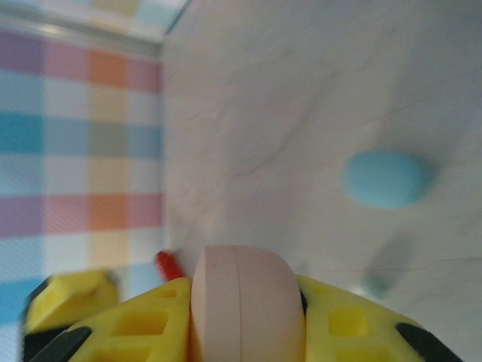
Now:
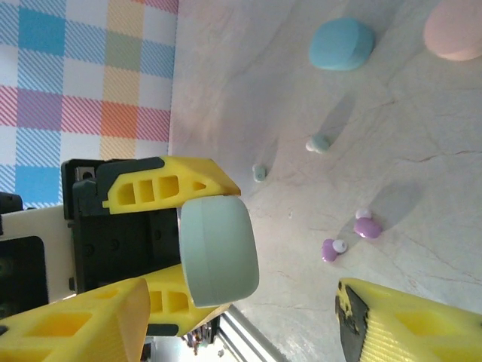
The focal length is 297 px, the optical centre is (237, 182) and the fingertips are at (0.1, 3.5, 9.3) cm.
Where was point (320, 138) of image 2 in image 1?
[370, 278]
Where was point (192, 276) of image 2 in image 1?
out of view
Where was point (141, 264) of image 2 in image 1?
out of view
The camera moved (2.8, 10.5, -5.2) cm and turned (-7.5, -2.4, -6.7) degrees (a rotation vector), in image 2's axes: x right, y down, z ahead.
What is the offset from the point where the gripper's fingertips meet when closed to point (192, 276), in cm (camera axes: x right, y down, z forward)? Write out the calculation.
Same point in image 1: out of view, so can't triangulate
Depth by eye ≈ 10.5 cm
Right of the camera = (x − centre x) × depth / focal length = (192 − 237) × 10.5 / 297 = -1.6 cm
Down from the camera = (y − centre y) × depth / focal length = (276 − 182) × 10.5 / 297 = 3.3 cm
Offset = (right, down, depth) − fingertips = (-1.6, 3.3, 10.5) − (0.1, 3.5, 9.3) = (-1.7, -0.2, 1.2) cm
Would closing now pinch that exact spot? maybe
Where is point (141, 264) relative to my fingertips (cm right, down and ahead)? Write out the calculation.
Same point in image 1: out of view, so can't triangulate
Depth by eye ≈ 18.7 cm
Right of the camera = (x − centre x) × depth / focal length = (141 − 237) × 18.7 / 297 = -6.0 cm
Down from the camera = (y − centre y) × depth / focal length = (264 − 182) × 18.7 / 297 = 5.2 cm
Offset = (right, down, depth) − fingertips = (-6.0, 5.2, 18.7) − (0.1, 3.5, 9.3) = (-6.1, 1.7, 9.4) cm
Would closing now pinch that exact spot? no
